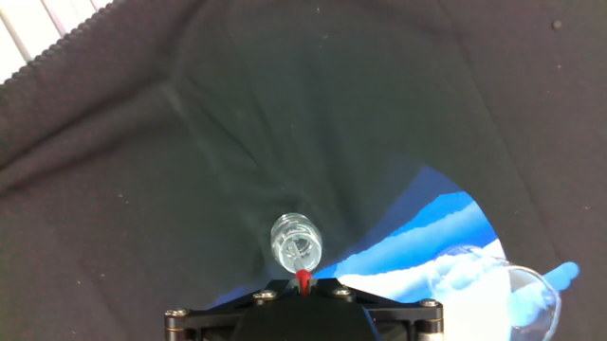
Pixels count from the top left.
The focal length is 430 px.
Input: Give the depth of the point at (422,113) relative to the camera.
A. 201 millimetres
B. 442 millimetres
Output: B. 442 millimetres
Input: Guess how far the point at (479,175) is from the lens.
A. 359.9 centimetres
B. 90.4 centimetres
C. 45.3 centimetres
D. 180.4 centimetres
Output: C. 45.3 centimetres
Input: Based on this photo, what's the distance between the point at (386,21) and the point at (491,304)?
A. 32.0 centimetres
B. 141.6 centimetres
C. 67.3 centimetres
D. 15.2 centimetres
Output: A. 32.0 centimetres
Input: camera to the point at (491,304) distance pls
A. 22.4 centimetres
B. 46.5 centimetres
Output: B. 46.5 centimetres
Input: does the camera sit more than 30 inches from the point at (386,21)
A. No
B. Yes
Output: A. No
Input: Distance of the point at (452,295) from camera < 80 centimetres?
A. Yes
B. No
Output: A. Yes
